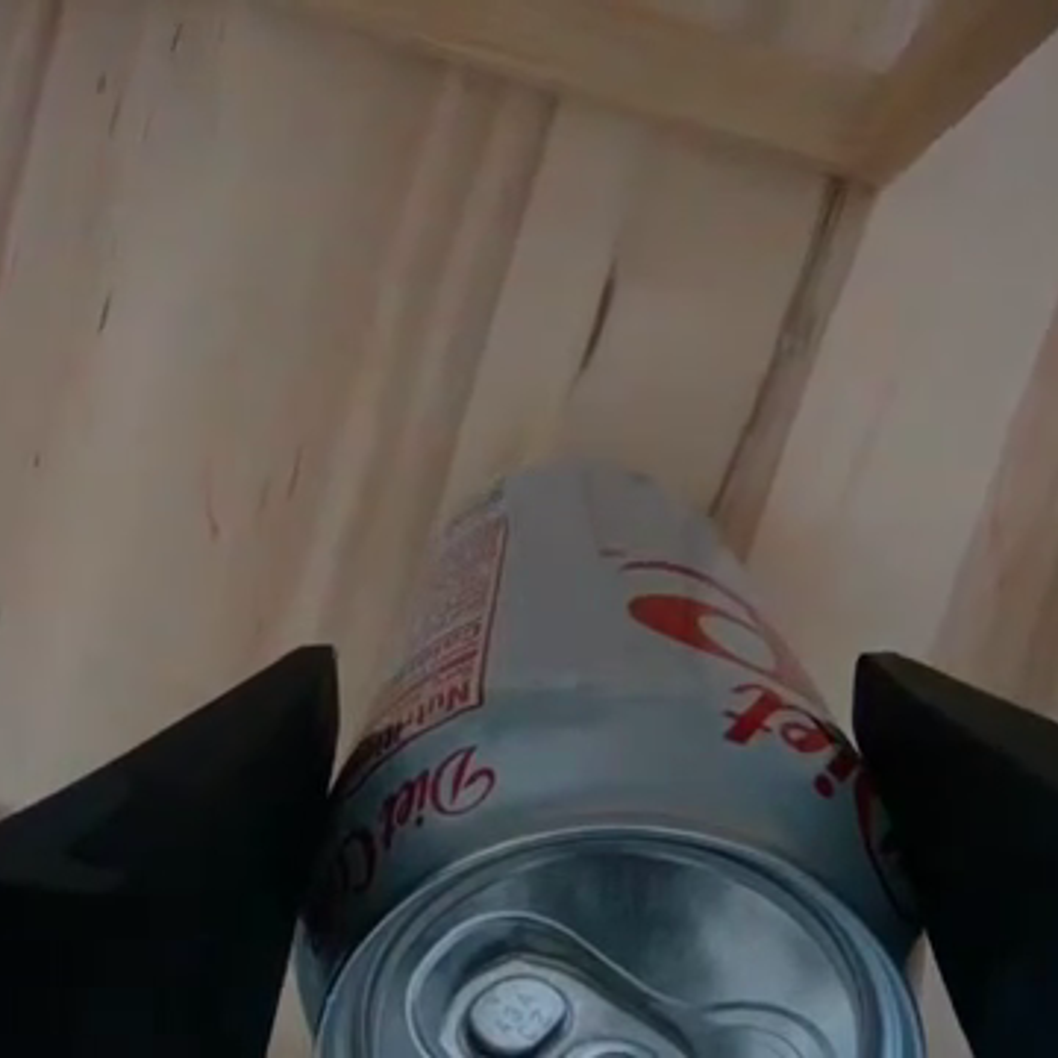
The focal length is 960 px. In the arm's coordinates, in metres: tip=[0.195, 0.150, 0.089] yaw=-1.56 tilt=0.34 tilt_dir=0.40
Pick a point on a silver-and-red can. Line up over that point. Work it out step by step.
Silver-and-red can: pixel (609, 886)
Spot straight below the gripper: (623, 704)
Error right in the image ≈ 0.000 m
Error up in the image ≈ -0.010 m
Image right, in the arm's axes = (cos(yaw), sin(yaw)) = (cos(-1.56), sin(-1.56)) = (0.011, -1.000)
Image up, in the arm's axes = (-sin(yaw), cos(yaw)) = (1.000, 0.011)
Move = error right × image right + error up × image up = 0.000 × (0.011, -1.000) + (-0.010) × (1.000, 0.011) = (-0.010, 0.000) m
New position = tip + move = (0.195, 0.150) + (-0.010, 0.000) = (0.185, 0.150) m
Length of the move = √((-0.010)² + 0.000²) = 0.010 m
Lined up already (within 0.02 m)? 0.010 < 0.02, so yes
